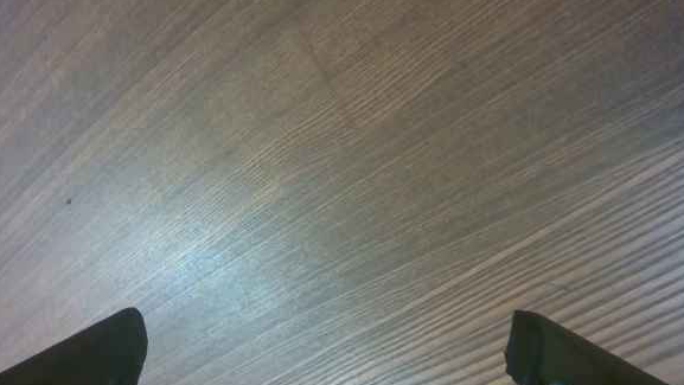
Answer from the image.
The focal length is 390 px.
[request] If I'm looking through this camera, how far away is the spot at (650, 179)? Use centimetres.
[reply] Roughly 23.6 centimetres.
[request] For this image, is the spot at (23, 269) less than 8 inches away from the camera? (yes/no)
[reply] No.
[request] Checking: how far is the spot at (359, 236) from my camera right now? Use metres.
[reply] Roughly 0.284 metres.
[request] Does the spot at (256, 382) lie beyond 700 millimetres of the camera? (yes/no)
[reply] No.
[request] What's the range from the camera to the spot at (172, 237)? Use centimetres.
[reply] Roughly 32.5 centimetres.
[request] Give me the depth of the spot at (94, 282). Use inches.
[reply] Roughly 13.8 inches.
